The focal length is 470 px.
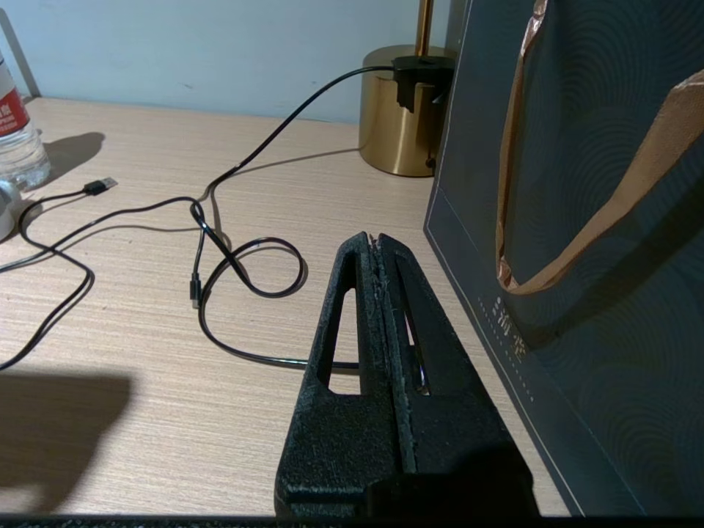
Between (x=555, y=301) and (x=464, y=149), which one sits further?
(x=464, y=149)

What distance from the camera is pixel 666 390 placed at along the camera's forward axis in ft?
0.656

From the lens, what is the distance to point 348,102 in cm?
59.9

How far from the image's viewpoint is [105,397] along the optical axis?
0.308 meters

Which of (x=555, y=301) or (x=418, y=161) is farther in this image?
(x=418, y=161)

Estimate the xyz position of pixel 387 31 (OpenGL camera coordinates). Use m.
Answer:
(0.039, 0.263, -0.538)

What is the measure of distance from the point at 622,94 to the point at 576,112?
0.028 metres

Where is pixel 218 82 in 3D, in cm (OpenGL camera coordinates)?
(-17.1, 23.2, -59.7)

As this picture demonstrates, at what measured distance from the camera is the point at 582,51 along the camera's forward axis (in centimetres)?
22.0

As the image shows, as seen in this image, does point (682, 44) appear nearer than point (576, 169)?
Yes

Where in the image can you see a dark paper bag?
[631,219]

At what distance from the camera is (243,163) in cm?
52.4

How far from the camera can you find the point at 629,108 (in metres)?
0.199

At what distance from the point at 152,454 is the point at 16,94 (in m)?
0.378

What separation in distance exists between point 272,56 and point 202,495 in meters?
0.489

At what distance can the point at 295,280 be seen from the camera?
400 millimetres

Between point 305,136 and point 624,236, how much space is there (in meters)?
0.438

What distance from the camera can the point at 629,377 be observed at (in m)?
0.220
